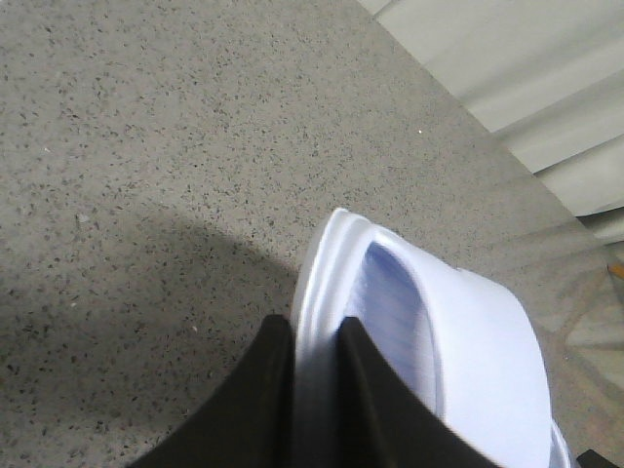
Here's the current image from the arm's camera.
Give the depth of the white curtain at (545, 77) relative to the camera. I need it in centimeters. 57.2cm
